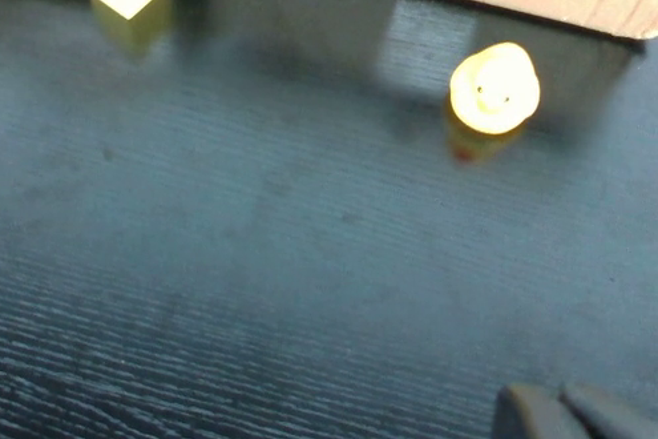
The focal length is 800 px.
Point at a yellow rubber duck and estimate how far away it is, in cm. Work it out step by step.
Pixel: (493, 83)
Edges: (476, 53), (514, 128)
Size in pixels = sqrt((514 - 476)**2 + (128 - 53)**2) = 84 px
Physical size ~ 4.6 cm
Depth = focal length * physical size / size in pixels = 800 * 4.6 / 84 = 43.8 cm
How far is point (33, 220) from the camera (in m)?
0.434
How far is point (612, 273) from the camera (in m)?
0.424
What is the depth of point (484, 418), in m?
0.395
